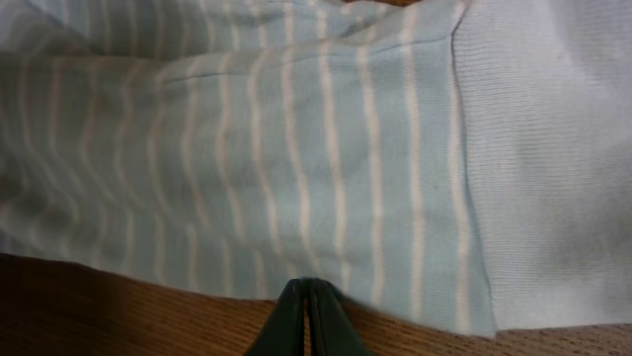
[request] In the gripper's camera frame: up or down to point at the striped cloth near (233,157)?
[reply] Up
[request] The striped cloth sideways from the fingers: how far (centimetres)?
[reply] Left: 2.5 cm
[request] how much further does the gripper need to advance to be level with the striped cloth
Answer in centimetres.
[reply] Around 2.2 cm
